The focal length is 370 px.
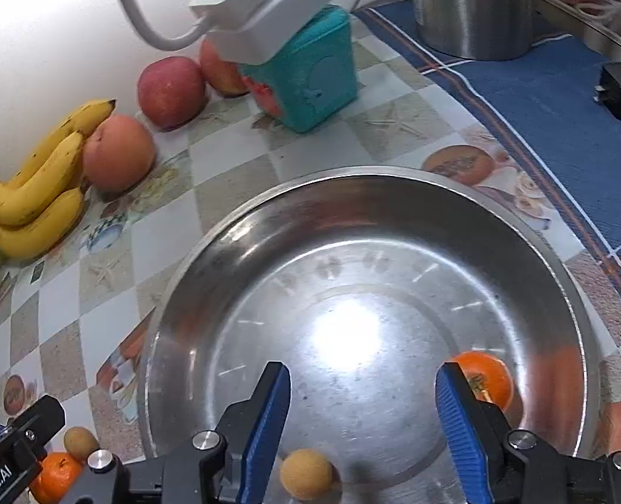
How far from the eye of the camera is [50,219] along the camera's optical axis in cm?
30.3

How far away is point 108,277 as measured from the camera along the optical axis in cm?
27.0

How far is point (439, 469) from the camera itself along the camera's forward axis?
148 mm

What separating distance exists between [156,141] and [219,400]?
0.276 m

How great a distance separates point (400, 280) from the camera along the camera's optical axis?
0.202 m

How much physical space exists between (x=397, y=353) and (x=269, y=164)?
17.2 centimetres

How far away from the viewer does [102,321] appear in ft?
0.822

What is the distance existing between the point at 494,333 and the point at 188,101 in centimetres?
33.0

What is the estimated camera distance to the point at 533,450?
61mm

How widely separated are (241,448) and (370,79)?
31.3 cm

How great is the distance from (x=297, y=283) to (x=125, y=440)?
16.1 centimetres

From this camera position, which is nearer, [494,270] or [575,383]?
[575,383]

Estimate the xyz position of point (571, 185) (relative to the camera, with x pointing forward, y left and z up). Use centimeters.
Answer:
(20.0, -17.5, 5.0)

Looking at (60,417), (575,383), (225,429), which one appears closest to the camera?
(225,429)

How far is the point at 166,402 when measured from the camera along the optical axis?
182 mm

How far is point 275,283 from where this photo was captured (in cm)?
22.2

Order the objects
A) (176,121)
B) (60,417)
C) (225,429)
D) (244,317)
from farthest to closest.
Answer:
(176,121) > (244,317) > (60,417) > (225,429)

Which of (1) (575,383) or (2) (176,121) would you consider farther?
(2) (176,121)

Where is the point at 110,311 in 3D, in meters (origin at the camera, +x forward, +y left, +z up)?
(0.253, 0.158, -0.043)

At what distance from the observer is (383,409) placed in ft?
0.562

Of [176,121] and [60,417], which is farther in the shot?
[176,121]

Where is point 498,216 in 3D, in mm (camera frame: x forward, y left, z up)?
(168, -95, 19)

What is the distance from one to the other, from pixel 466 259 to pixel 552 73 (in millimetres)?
232
